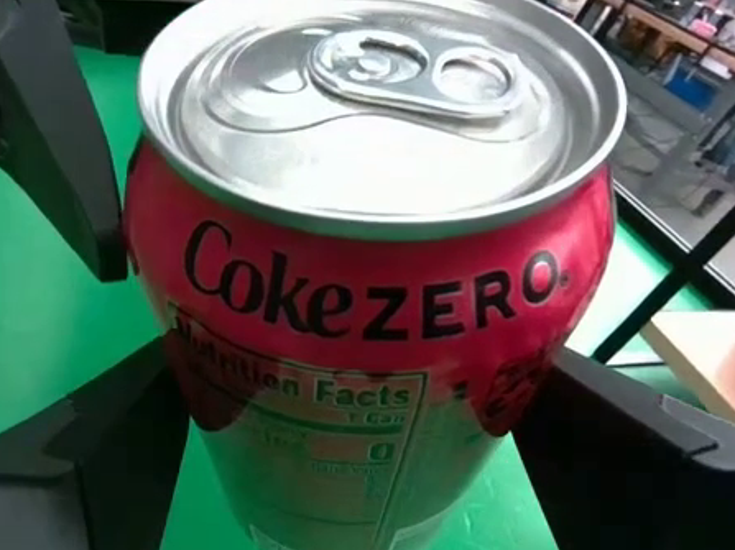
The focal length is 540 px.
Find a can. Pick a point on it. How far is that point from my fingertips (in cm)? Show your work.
Where the fingertips would meet: at (359, 358), depth ≈ 10.9 cm
Can: at (370, 196), depth ≈ 5.6 cm
Ahead = object depth - fingertip depth = 5.6 - 10.9 = -5.3 cm
Right of the fingertips ≈ -0.4 cm
Down from the fingertips ≈ -2.6 cm
Total distance = √(ahead² + right² + down²) = √((-5.3)² + (-0.4)² + (-2.6)²) = 5.9 cm
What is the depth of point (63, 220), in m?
0.079
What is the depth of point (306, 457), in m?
0.073
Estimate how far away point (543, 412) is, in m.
0.086
